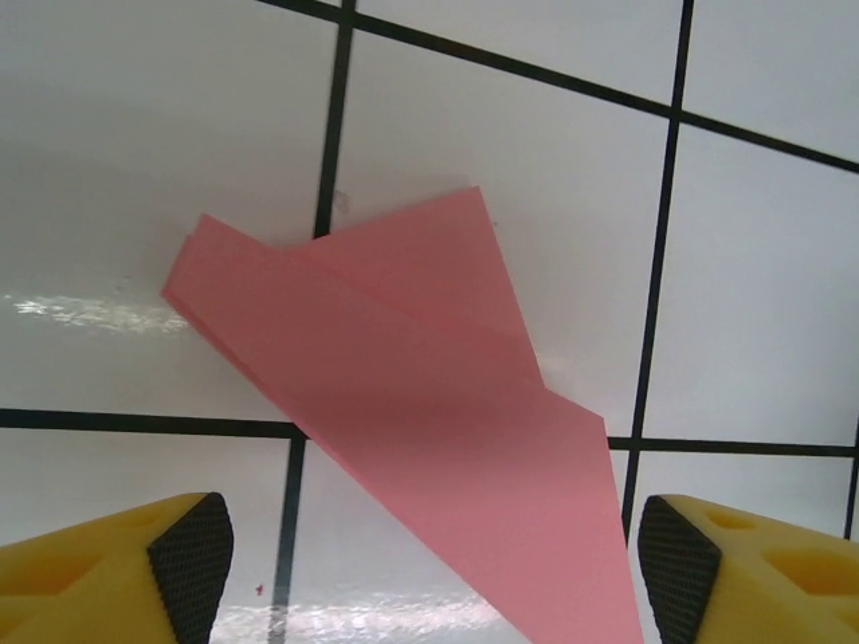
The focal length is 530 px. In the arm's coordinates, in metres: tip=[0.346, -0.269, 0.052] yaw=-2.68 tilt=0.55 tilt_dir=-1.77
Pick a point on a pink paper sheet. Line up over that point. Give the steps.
Pink paper sheet: at (490, 466)
Spot straight below the gripper: (386, 468)
Offset right in the picture ≈ 0.027 m
Offset up in the picture ≈ -0.002 m
Picture right, in the arm's axes = (cos(yaw), sin(yaw)) = (cos(-2.68), sin(-2.68)) = (-0.895, -0.445)
Picture up, in the arm's axes = (-sin(yaw), cos(yaw)) = (0.445, -0.895)
Move = offset right × picture right + offset up × picture up = 0.027 × (-0.895, -0.445) + (-0.002) × (0.445, -0.895) = (-0.025, -0.010) m
New position = tip + move = (0.346, -0.269) + (-0.025, -0.010) = (0.321, -0.279) m
Length of the move = √((-0.025)² + (-0.010)²) = 0.027 m
Lined up to begin with (within 0.02 m)? 0.027 ≥ 0.02, so no
